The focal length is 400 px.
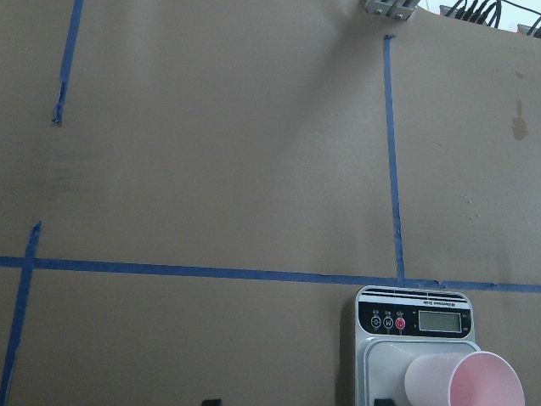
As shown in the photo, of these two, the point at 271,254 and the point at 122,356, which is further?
the point at 271,254

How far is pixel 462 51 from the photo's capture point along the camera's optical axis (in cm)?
58.9

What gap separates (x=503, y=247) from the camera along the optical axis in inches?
20.43

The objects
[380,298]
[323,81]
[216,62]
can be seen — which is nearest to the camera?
[380,298]

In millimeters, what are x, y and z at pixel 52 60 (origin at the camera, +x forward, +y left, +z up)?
(435, 241, 157)

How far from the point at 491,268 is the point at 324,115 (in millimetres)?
291

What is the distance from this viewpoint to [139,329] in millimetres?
388

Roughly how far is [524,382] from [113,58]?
623 mm

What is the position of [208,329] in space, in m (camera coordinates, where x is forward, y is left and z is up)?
(0.404, 0.063, -0.129)

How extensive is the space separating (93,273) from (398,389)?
1.082 feet

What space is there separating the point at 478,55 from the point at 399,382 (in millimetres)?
484

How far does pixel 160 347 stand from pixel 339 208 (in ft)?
0.821

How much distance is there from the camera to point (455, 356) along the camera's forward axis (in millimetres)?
353

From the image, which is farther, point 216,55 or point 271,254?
point 216,55

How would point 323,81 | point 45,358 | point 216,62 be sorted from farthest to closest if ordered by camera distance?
point 323,81 > point 216,62 > point 45,358

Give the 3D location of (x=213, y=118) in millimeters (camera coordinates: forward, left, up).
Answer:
(465, 67, 99)

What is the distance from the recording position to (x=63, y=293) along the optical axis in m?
0.380

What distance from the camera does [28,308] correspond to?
0.370 m

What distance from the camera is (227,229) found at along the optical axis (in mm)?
435

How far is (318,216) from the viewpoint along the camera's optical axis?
465 mm

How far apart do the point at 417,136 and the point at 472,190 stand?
10.4 cm

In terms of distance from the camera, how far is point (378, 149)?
0.510 m

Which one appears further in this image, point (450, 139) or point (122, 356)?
point (450, 139)
